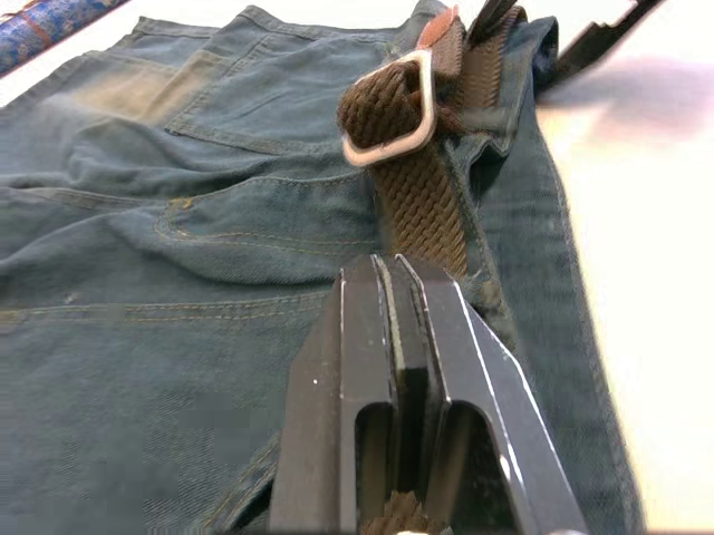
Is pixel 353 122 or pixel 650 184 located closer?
pixel 353 122

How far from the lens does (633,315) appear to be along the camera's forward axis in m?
0.174

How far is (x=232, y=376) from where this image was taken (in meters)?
0.191

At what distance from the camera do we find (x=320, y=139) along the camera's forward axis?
0.286m

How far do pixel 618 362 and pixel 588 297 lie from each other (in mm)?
31

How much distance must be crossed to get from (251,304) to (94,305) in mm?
87

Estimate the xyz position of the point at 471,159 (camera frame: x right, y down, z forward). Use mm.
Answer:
(49, -46, 188)

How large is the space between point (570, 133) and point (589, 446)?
18.1 centimetres

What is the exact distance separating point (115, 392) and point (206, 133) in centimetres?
19.5

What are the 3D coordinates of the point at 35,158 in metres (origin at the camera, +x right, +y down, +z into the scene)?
(-0.250, -0.085, 0.338)

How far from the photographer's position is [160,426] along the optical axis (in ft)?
0.601

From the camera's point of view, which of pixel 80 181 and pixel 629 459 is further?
pixel 80 181

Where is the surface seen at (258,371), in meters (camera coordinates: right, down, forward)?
(-0.042, 0.045, 0.189)

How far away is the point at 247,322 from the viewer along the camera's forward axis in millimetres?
206

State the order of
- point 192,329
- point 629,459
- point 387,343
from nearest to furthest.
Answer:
1. point 387,343
2. point 629,459
3. point 192,329

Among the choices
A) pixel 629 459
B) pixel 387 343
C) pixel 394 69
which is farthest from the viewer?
pixel 394 69

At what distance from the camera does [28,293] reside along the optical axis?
23.8 centimetres

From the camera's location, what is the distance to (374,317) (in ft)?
0.220

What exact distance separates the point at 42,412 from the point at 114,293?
63 mm

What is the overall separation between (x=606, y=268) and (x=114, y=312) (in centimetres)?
23.6

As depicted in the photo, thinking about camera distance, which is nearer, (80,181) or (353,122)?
(353,122)

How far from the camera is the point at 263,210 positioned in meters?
0.242

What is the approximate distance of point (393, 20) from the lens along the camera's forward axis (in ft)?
1.293
